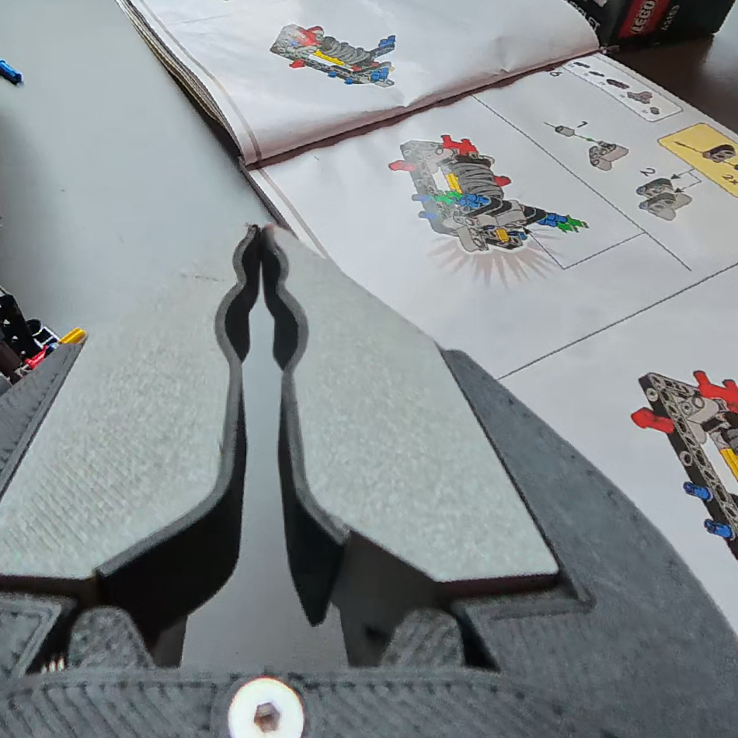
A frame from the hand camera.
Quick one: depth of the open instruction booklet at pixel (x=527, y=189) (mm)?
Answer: I'd estimate 255 millimetres.
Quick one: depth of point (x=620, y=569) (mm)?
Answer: I'd estimate 74 millimetres.
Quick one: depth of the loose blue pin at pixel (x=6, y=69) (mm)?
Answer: I'd estimate 274 millimetres.
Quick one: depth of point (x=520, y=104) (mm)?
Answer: I'd estimate 287 millimetres.
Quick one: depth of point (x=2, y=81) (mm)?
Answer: I'd estimate 277 millimetres.
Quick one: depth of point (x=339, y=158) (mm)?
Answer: I'd estimate 258 millimetres.
